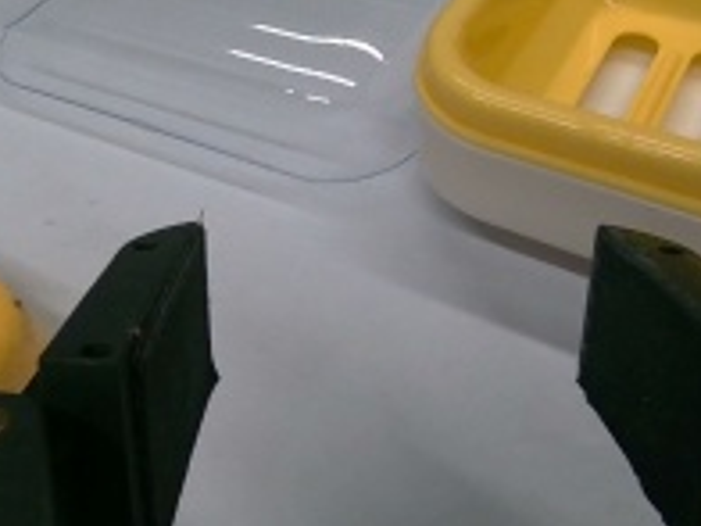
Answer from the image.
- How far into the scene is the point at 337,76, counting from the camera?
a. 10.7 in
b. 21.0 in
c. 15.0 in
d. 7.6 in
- d
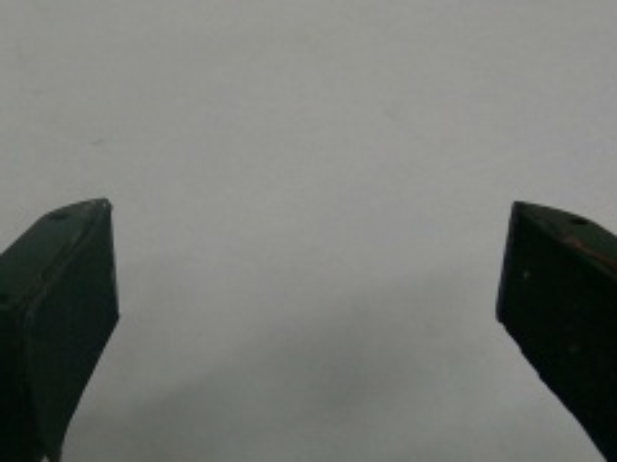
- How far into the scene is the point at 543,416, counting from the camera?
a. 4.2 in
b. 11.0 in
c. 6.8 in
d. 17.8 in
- c
